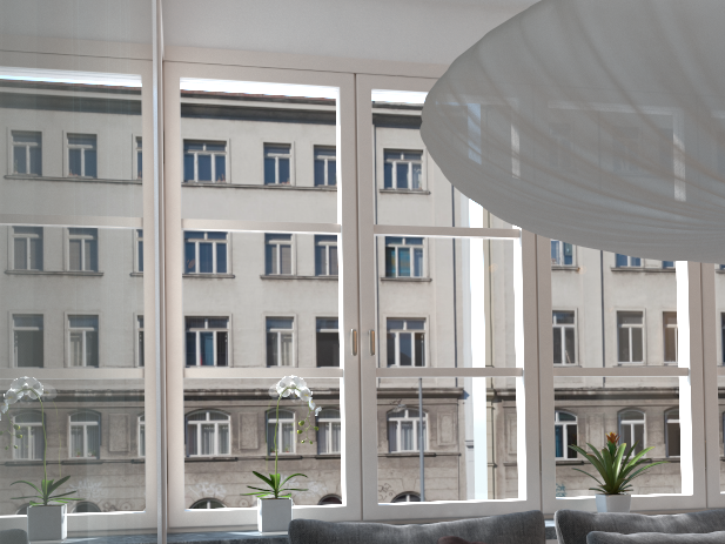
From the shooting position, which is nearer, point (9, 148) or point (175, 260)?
point (9, 148)

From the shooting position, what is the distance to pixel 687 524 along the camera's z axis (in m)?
3.31

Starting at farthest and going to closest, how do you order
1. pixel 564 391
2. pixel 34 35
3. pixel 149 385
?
pixel 564 391
pixel 149 385
pixel 34 35

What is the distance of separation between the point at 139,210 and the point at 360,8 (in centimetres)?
232

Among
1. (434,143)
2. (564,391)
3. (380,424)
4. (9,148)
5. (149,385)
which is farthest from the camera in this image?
(380,424)

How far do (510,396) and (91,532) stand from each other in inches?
2136

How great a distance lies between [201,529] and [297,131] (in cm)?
5829

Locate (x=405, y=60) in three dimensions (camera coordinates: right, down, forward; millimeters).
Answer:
(167, -782, 4019)

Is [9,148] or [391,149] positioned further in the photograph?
[391,149]

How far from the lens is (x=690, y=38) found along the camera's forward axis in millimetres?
1141

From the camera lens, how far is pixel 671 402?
51.1m

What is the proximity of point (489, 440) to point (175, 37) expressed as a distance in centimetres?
5159

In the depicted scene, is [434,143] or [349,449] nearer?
[434,143]

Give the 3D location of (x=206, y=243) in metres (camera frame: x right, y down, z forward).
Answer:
(-8.96, -1.53, 61.36)

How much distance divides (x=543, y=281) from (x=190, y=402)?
57613 millimetres

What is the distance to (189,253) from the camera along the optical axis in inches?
2418

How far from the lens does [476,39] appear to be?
13.4 ft

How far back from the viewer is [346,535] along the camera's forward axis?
10.2ft

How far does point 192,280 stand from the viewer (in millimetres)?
61189

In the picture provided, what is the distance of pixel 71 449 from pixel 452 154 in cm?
99

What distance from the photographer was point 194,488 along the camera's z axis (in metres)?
59.1

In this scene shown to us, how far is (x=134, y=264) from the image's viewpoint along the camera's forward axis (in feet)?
5.56

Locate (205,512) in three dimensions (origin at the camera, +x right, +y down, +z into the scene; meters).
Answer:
(-0.56, 0.85, 3.63)
